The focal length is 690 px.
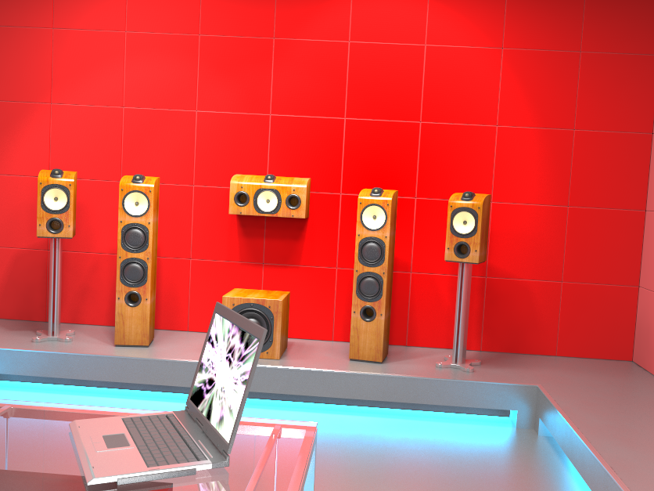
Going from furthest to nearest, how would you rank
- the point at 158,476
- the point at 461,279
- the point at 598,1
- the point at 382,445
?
the point at 598,1
the point at 461,279
the point at 382,445
the point at 158,476

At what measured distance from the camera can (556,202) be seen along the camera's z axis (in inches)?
178

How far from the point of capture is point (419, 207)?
460cm

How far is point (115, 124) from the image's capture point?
4.72 m

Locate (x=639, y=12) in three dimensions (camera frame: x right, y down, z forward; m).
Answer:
(2.00, -1.49, 4.40)

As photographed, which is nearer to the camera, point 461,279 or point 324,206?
point 461,279

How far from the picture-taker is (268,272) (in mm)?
4714

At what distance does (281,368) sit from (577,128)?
2.45 metres

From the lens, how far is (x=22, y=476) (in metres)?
1.33

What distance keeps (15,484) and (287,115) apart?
3598mm

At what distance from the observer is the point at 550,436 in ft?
12.3

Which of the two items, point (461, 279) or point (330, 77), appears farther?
point (330, 77)

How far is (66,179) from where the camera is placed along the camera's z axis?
13.9 feet

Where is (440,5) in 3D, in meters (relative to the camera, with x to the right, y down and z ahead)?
(0.74, -1.56, 4.50)

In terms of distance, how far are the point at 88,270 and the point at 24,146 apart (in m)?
0.95

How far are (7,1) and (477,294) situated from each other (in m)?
3.72

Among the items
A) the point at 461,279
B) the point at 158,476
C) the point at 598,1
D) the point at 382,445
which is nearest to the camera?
the point at 158,476

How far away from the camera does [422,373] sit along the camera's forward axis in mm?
3989

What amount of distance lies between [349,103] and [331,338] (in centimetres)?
158

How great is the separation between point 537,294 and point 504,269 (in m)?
0.27

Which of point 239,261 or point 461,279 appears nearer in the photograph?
point 461,279

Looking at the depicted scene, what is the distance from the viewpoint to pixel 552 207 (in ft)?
14.9

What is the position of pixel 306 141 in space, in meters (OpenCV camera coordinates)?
(-0.14, -0.69, 4.63)
